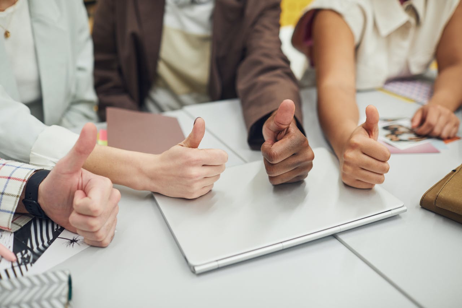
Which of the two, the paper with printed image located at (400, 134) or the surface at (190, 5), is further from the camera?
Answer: the surface at (190, 5)
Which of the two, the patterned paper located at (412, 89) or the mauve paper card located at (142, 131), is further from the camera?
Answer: the patterned paper
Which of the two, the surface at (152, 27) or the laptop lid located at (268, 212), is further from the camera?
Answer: the surface at (152, 27)
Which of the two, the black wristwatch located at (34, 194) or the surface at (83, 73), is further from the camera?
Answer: the surface at (83, 73)
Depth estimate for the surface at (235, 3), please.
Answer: roughly 126.9 cm
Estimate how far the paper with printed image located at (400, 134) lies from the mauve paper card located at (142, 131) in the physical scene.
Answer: roughly 50.3 cm
